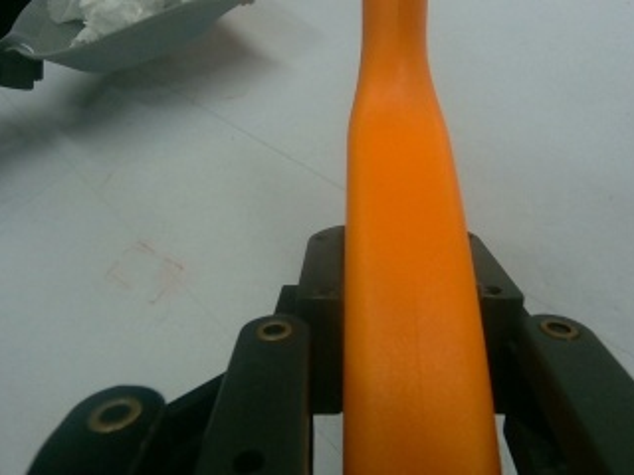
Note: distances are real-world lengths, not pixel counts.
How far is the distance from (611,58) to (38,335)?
34.0 centimetres

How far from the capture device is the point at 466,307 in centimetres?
7.2

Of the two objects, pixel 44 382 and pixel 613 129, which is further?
pixel 44 382

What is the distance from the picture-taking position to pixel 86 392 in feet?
0.676

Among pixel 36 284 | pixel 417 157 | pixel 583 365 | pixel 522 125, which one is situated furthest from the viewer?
pixel 36 284

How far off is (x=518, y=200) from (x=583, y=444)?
0.160m

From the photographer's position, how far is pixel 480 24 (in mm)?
273

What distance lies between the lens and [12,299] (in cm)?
25.8

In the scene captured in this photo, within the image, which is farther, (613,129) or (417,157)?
(613,129)

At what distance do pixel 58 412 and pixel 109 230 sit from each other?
0.105m

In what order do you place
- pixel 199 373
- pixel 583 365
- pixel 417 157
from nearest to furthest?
1. pixel 583 365
2. pixel 417 157
3. pixel 199 373

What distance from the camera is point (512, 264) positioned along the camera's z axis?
0.174 meters

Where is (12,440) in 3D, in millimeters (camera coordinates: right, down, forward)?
(-136, 91, 204)

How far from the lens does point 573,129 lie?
0.664ft

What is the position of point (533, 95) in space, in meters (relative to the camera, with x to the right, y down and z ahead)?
(0.117, -0.077, 0.223)

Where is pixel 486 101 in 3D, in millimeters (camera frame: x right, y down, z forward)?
(94, -75, 231)

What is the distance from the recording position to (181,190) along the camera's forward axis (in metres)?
0.268

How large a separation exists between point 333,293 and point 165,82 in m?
0.328

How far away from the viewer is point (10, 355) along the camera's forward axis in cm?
23.4

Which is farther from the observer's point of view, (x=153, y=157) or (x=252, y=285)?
(x=153, y=157)

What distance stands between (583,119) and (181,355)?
225mm

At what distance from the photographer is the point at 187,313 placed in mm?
213

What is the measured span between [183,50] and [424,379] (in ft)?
1.248
